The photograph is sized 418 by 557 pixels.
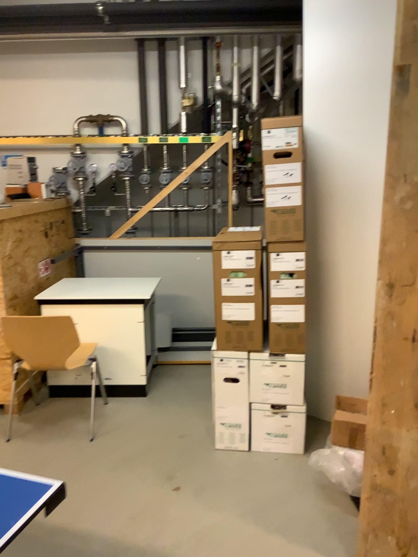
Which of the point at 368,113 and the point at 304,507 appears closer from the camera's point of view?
the point at 304,507

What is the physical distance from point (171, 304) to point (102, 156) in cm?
174

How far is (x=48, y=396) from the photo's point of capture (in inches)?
132

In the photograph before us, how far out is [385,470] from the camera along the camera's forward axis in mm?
1789

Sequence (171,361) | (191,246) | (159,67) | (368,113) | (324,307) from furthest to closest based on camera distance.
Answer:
(159,67), (191,246), (171,361), (324,307), (368,113)

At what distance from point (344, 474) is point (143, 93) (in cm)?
393

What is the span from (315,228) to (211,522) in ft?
5.36

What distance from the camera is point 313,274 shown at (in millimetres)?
2773

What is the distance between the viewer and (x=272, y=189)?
2359 millimetres

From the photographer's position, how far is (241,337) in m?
2.54

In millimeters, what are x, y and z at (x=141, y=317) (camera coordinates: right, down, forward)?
(-490, 333, 3400)

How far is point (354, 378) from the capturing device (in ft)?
9.05

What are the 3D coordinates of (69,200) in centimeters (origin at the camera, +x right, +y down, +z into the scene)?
(-138, -72, 462)

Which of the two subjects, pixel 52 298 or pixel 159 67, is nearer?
pixel 52 298

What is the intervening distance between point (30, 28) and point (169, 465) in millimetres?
3527

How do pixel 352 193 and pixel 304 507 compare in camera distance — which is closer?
pixel 304 507

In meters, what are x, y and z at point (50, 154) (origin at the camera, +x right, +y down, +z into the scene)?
(-1.58, -1.18, 4.62)

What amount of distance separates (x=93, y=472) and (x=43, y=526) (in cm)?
42

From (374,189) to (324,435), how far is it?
1.50 m

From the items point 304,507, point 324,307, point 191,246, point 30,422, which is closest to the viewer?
point 304,507

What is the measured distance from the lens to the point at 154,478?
8.06 feet

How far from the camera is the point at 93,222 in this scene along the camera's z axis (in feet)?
16.1

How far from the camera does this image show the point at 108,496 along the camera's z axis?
2.33 meters
